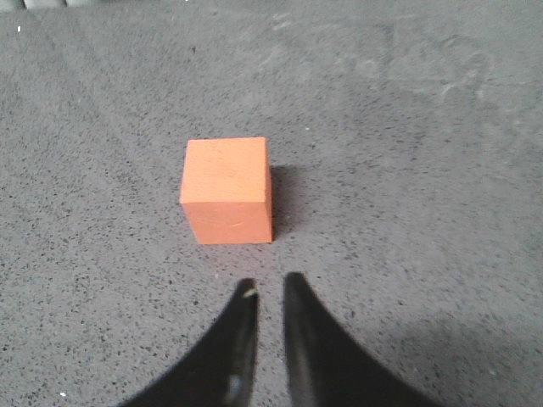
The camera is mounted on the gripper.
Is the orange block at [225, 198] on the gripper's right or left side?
Left for the orange block at [225, 198].
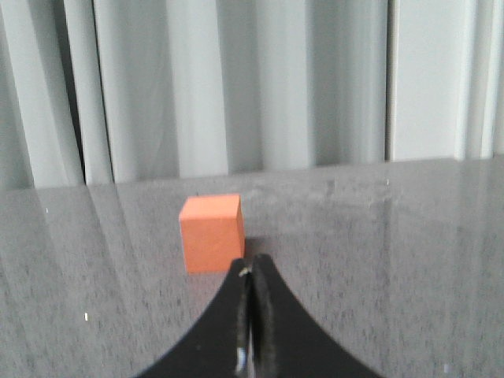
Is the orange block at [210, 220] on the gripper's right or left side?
Left for the orange block at [210, 220].
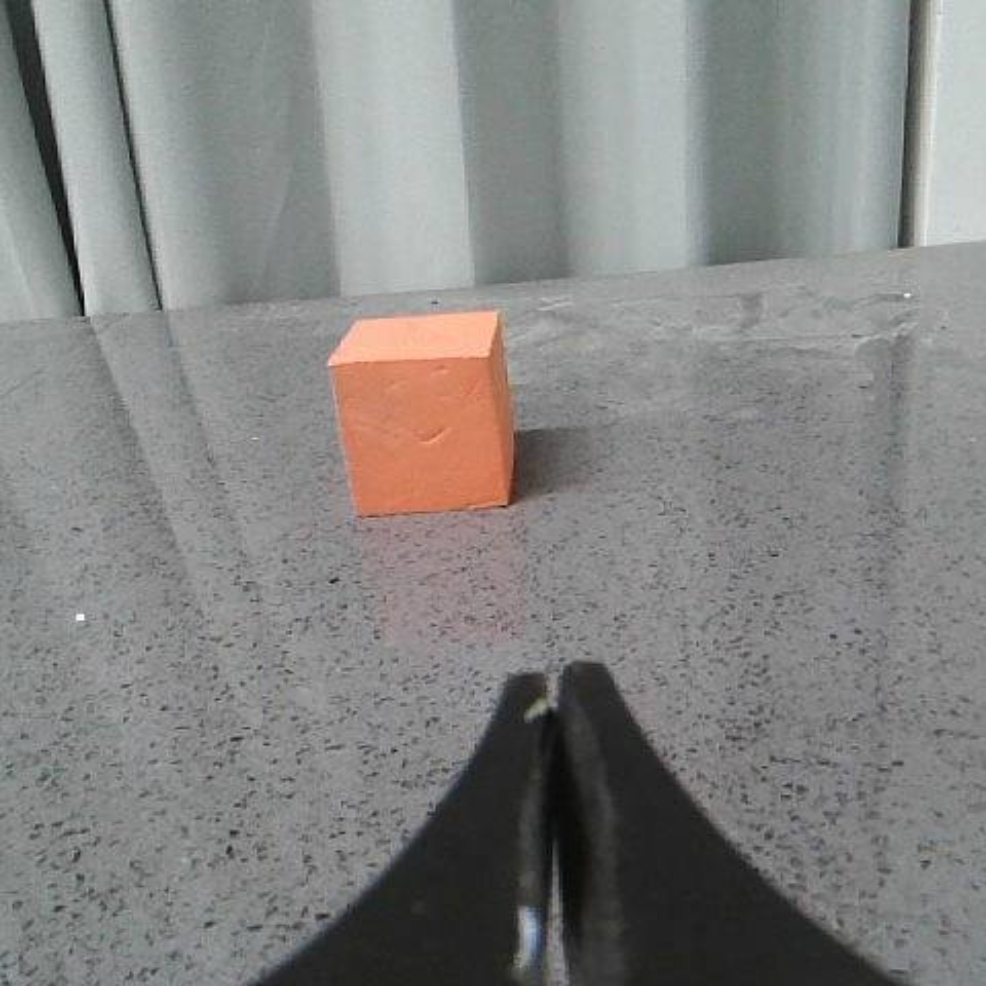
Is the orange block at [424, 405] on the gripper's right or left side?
Left for the orange block at [424, 405].
